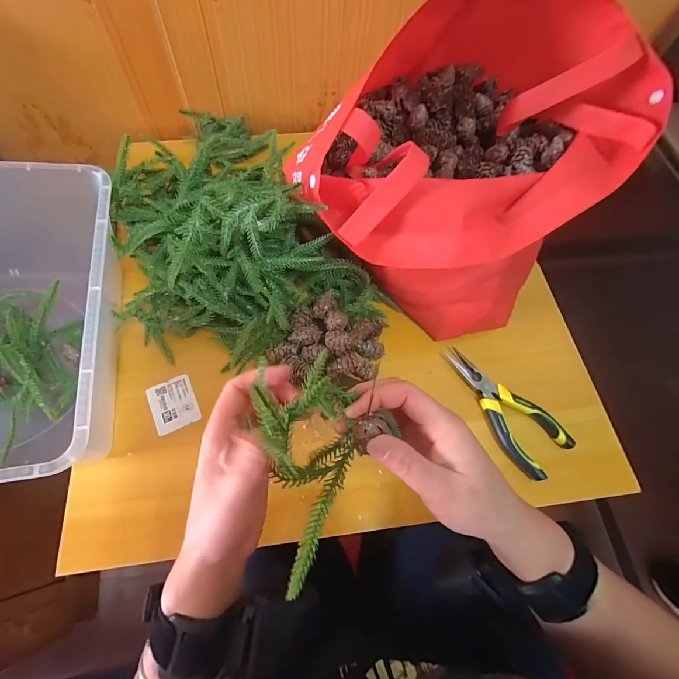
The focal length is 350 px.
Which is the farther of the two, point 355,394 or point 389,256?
point 389,256

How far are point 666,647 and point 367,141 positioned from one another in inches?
17.04

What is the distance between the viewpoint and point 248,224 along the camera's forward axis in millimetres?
324

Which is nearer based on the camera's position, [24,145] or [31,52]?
[31,52]

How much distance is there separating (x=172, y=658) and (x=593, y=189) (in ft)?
1.615

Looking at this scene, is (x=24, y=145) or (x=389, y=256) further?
(x=24, y=145)

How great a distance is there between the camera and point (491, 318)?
43.5cm

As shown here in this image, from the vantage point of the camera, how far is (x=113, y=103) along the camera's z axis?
1.714 ft

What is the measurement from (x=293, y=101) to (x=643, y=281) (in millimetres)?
681

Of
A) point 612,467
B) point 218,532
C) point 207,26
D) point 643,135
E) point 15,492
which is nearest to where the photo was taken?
point 218,532

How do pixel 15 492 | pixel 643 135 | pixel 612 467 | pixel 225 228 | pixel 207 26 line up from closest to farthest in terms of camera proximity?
pixel 225 228 → pixel 643 135 → pixel 612 467 → pixel 207 26 → pixel 15 492

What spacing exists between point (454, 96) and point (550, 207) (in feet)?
0.719

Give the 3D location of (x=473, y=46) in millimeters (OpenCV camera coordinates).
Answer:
(155, -343, 427)

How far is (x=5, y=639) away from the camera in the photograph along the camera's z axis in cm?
48.9

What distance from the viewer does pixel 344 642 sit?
1.391 feet

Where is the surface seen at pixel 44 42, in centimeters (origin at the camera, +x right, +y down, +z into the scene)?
(-38.9, -38.9, 44.1)

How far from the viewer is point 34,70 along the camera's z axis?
47.0 centimetres

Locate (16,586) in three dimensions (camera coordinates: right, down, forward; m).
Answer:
(-0.497, 0.380, 0.510)

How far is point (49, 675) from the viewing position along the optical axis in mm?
668

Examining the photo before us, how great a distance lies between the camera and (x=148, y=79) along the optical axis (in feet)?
1.639

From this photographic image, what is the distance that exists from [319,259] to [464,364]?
8.35 inches

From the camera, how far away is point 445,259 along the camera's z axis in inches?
13.71

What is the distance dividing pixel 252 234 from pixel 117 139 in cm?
44.8
